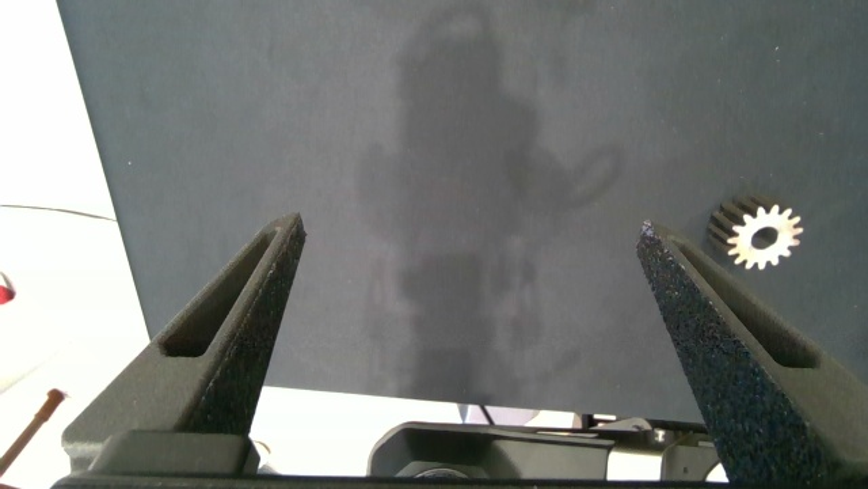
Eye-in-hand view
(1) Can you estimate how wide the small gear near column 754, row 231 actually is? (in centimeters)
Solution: Roughly 4.5 centimeters
